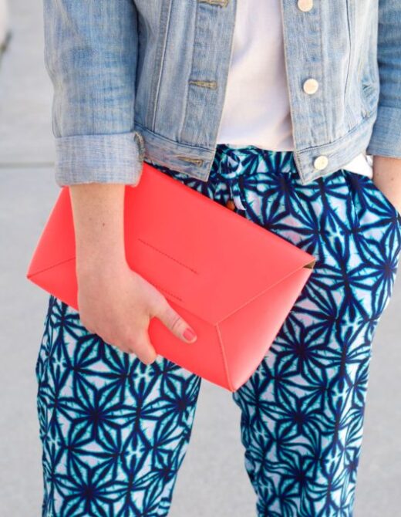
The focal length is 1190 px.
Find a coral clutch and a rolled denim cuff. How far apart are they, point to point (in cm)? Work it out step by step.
Coral clutch: pixel (190, 273), depth ≈ 132.1 cm
Rolled denim cuff: pixel (99, 158), depth ≈ 127.2 cm
Gap across the image ≈ 15.7 cm
Depth gap = 132.1 − 127.2 = 4.9 cm
Total distance = √(gap across the image² + depth gap²) = √(15.7² + 4.9²) = 16.4 cm
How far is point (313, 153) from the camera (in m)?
1.31
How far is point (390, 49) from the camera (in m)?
1.42
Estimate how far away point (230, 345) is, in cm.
132.4
